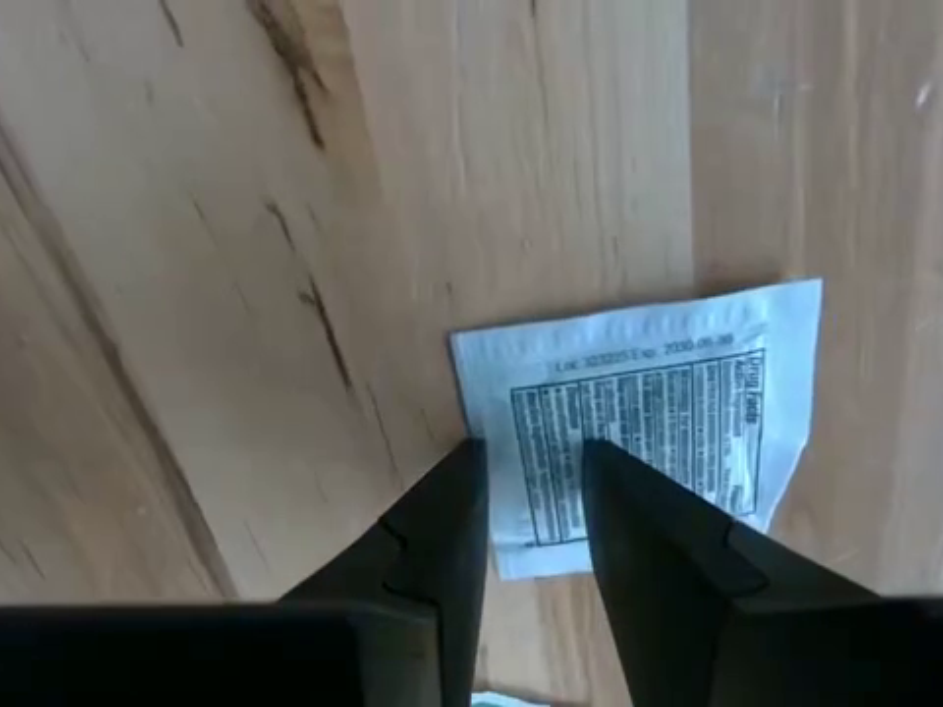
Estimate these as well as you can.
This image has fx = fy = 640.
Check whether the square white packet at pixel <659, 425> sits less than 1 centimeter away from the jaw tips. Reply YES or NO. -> NO
